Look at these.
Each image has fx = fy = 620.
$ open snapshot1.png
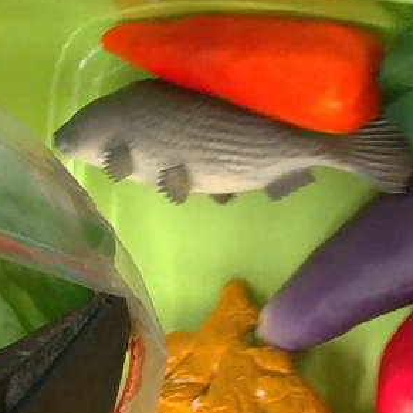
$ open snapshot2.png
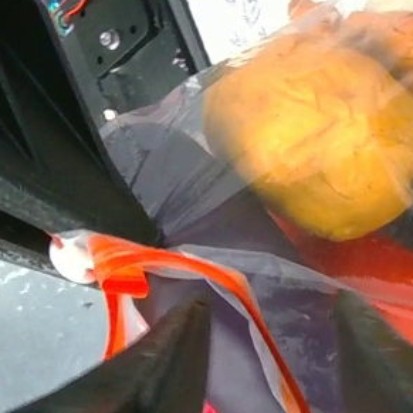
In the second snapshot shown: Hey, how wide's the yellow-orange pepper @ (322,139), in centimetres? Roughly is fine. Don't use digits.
Seven centimetres
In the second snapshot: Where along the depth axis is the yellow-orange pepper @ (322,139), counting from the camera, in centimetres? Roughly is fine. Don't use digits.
Eighteen centimetres
